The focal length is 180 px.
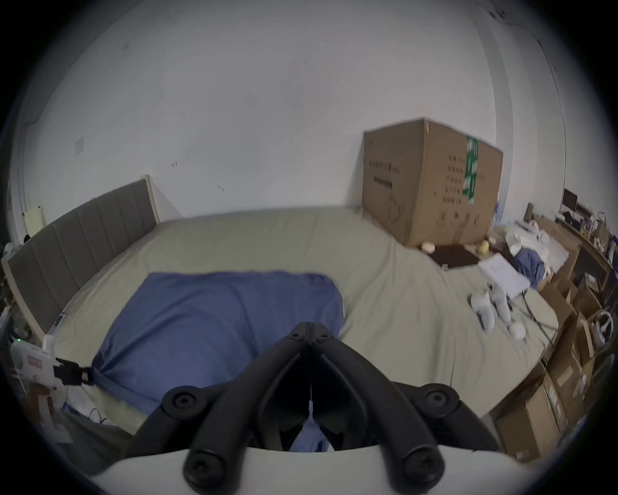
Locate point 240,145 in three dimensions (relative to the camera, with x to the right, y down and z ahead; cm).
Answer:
(-41.4, -62.6, 95.7)

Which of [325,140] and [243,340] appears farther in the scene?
[325,140]

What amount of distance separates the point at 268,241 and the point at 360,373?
2.259 ft

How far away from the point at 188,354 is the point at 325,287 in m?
0.35

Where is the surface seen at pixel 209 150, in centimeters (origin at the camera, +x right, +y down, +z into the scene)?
(-63.1, -61.7, 94.4)

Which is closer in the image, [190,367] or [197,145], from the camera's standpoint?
[190,367]

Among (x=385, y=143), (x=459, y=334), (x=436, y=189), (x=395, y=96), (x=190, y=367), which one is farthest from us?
(x=395, y=96)

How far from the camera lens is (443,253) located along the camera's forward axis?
1.988ft

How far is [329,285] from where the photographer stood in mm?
453

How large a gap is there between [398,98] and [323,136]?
596 mm

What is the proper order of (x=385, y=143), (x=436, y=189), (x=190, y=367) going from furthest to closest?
(x=385, y=143)
(x=436, y=189)
(x=190, y=367)

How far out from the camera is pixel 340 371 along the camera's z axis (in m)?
0.06

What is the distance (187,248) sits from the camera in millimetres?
686

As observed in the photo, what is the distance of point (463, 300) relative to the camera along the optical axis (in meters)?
0.38

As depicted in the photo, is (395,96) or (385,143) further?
(395,96)

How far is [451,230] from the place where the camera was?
2.050ft

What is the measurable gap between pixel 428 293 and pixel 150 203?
1658 mm

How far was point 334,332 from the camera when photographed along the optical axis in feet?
1.10

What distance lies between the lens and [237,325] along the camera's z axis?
0.35 metres

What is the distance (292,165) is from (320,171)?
0.18m

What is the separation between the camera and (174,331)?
320 millimetres

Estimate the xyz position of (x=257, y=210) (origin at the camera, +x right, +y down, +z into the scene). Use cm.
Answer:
(-32.7, -23.4, 111.5)

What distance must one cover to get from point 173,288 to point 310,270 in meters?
0.43
